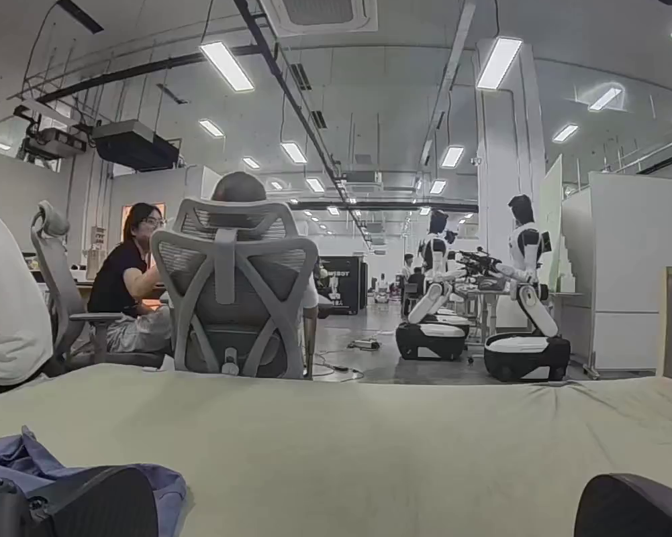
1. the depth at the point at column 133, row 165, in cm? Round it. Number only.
670
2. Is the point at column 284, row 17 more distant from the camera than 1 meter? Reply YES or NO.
YES
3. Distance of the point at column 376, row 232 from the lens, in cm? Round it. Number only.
784
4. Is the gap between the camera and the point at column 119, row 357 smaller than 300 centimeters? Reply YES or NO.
YES
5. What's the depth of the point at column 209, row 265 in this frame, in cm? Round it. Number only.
106
